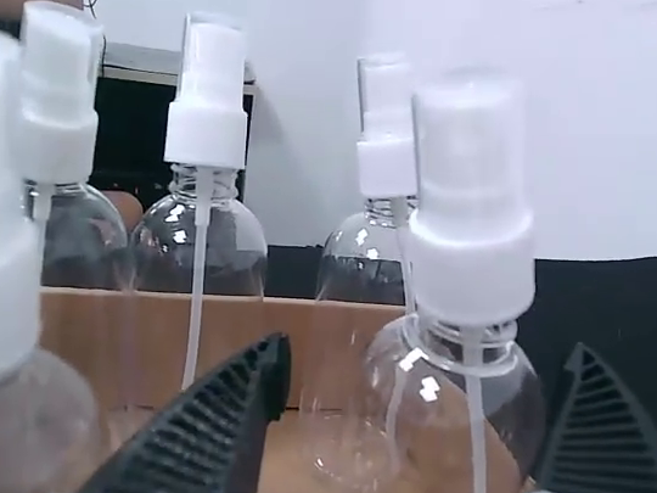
(1) What's the camera's distance to pixel <205, 245> (cm)?
Solution: approx. 17.0 cm
(2) What is the Euclidean distance between pixel <349, 279> and pixel <400, 87> (cm)?
Solution: approx. 6.3 cm
(3) What is the depth value of pixel <540, 110> (cm)?
Solution: approx. 73.5 cm
(4) How far is it from pixel <205, 245> over to pixel <280, 312> (cm)?
Solution: approx. 5.7 cm
